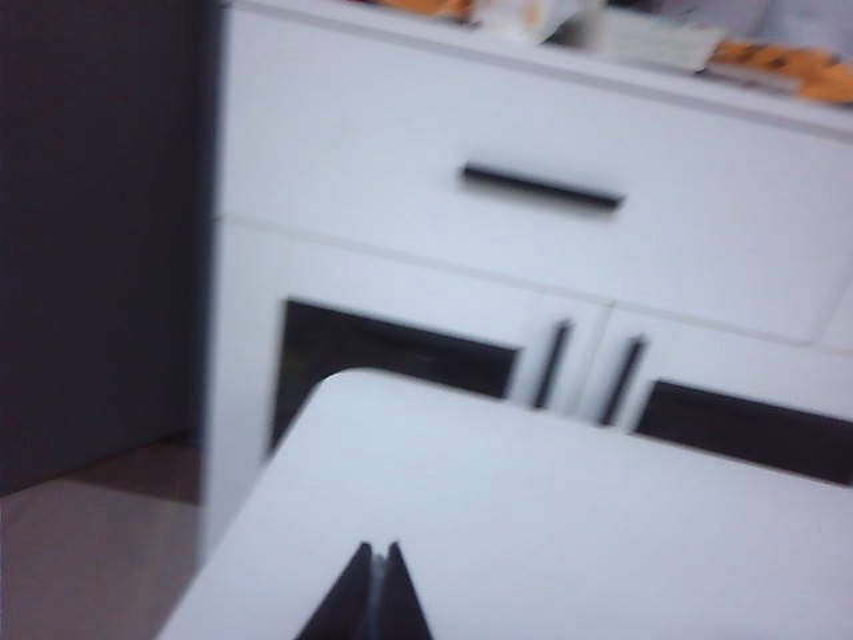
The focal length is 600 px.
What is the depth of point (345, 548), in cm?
41.4
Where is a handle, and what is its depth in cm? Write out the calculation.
Location: (472, 172)
Endpoints: (461, 169), (620, 204)
Span in the image = √((620 − 461)² + (204 − 169)²) = 163 px
Actual span ≈ 14.7 cm
Distance from the camera = focal length × actual span / span in the image = 600 × 14.7 / 163 = 54.1 cm
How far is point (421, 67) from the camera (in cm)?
53.0
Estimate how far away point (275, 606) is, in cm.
36.6
